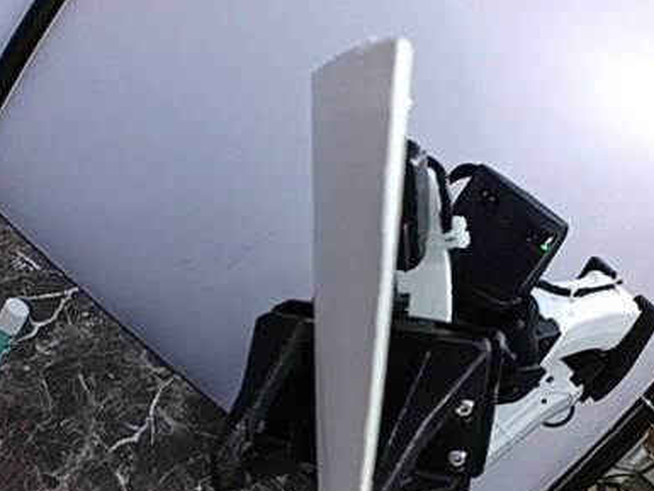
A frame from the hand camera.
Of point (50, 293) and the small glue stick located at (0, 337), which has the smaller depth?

small glue stick located at (0, 337)

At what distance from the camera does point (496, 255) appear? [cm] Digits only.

28.5

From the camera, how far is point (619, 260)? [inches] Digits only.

27.0

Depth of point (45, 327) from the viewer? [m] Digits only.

0.603

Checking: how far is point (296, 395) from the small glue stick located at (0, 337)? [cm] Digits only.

35.2

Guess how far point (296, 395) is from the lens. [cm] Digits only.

22.9

